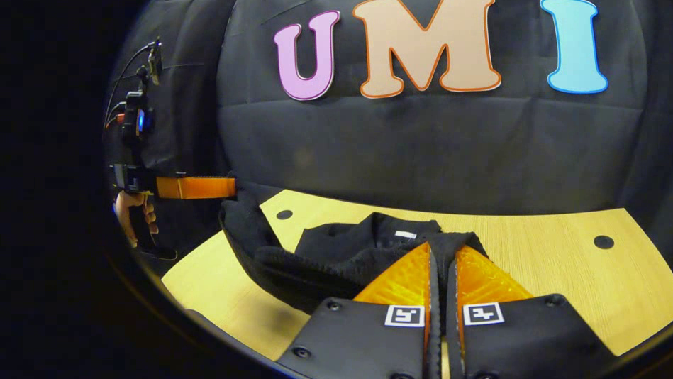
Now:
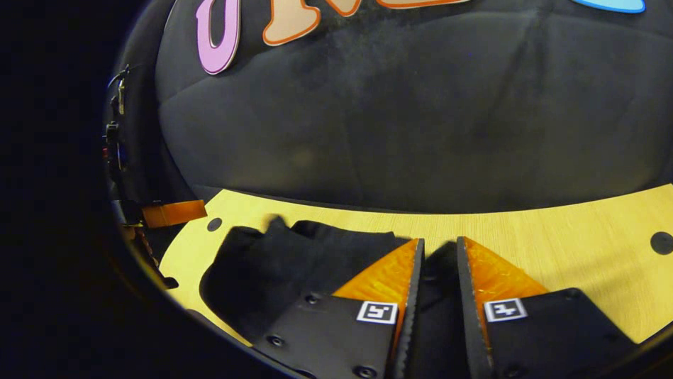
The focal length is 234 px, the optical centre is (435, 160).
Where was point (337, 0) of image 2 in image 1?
[415, 77]
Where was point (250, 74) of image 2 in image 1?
[337, 109]
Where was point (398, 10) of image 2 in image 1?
[451, 91]
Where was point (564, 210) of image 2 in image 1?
[537, 217]
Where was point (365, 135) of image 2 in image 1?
[421, 163]
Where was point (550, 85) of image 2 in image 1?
[533, 143]
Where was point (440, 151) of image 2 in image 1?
[465, 177]
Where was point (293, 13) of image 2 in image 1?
[385, 79]
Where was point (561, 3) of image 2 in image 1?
[547, 91]
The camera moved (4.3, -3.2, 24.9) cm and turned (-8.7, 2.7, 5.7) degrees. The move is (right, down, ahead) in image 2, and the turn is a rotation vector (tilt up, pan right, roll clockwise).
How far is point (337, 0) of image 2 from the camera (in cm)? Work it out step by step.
Same point in image 1: (415, 77)
Lens distortion: too large to triangulate
Estimated depth ≈ 24.8 cm
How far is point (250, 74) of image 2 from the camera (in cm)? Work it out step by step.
Same point in image 1: (337, 109)
Lens distortion: too large to triangulate
Estimated depth ≈ 31.5 cm
